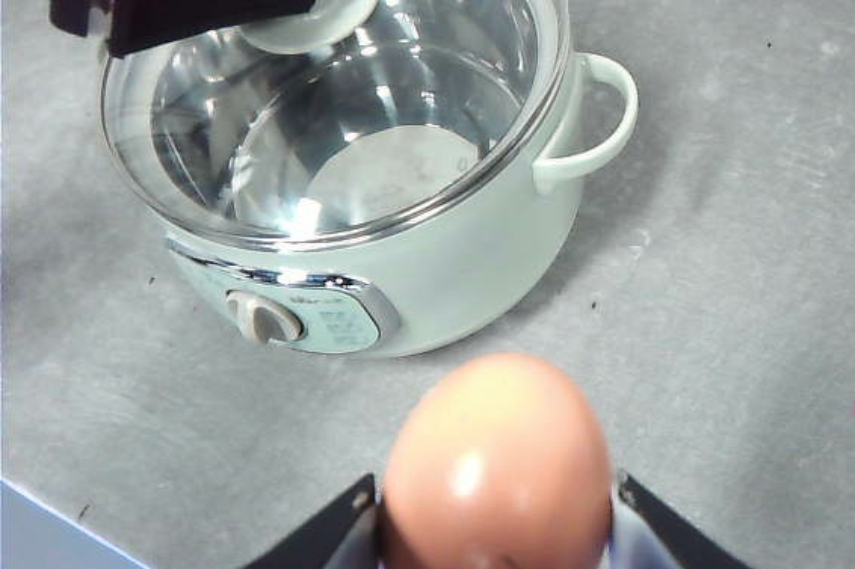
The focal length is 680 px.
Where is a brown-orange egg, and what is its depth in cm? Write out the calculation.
Position in the image: (497, 470)
Endpoints: (383, 502), (609, 509)
Size in pixels = √((609 - 383)² + (509 - 502)²) = 226 px
Real size ≈ 3.9 cm
Depth = focal length · real size / size in pixels = 680 · 3.9 / 226 = 11.7 cm
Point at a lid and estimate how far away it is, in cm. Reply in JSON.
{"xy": [349, 136], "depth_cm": 47.7}
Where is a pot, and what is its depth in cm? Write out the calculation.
Position in the image: (455, 257)
Endpoints: (160, 218), (629, 136)
Size in pixels = √((629 - 160)² + (218 - 136)²) = 476 px
Real size ≈ 22.1 cm
Depth = focal length · real size / size in pixels = 680 · 22.1 / 476 = 31.6 cm
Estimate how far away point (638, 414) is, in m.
0.391
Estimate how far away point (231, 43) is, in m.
0.409
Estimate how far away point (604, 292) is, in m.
0.425
